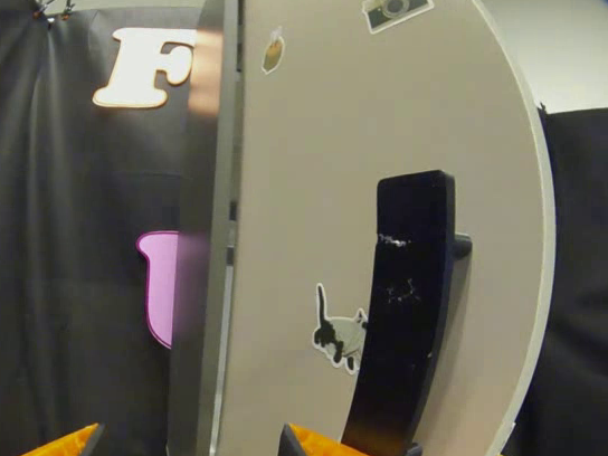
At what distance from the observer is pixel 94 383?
60.7cm

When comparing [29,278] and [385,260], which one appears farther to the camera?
[29,278]

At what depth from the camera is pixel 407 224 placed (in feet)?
0.37

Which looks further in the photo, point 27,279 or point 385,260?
point 27,279

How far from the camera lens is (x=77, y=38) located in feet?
2.23

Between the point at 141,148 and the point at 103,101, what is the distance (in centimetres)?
18.1

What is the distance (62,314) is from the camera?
59.4 cm

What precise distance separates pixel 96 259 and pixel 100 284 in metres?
0.06

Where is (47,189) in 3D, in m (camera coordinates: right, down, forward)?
(-0.525, -0.111, 0.605)

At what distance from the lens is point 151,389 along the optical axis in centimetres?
66.7

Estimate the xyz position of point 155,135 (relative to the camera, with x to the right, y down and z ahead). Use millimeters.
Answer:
(-315, -244, 728)

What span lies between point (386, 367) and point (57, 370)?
0.77 metres

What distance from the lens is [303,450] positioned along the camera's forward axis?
0.355 ft

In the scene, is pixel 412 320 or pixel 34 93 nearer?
pixel 412 320

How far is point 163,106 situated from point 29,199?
38.6 cm

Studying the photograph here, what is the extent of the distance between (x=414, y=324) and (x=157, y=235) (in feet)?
2.11

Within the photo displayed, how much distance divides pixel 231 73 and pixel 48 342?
68.5cm

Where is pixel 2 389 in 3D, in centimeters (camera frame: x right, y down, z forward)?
(-56.3, 35.3, 43.6)

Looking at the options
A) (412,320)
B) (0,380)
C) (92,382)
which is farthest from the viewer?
(92,382)

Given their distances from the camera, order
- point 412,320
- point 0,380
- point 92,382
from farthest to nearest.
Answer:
point 92,382 → point 0,380 → point 412,320

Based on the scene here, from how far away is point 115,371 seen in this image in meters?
0.63

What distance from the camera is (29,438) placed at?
461 millimetres

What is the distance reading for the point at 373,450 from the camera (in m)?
0.10
